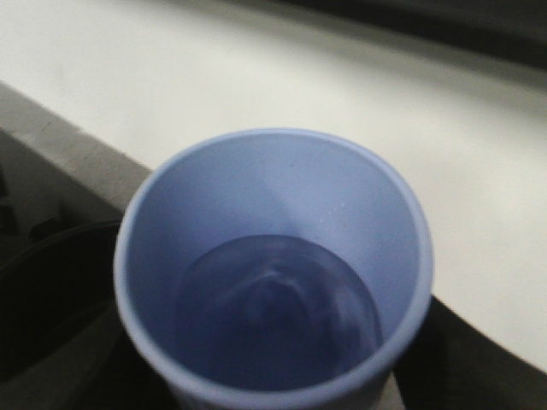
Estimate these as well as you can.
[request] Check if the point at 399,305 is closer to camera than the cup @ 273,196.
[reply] Yes
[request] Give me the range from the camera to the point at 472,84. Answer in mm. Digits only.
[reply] 353
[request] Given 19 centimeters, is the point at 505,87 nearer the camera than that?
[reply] No
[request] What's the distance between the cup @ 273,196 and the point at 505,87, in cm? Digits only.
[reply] 28.8
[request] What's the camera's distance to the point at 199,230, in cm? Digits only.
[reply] 13.3
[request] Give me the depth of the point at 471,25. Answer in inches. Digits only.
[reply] 11.2
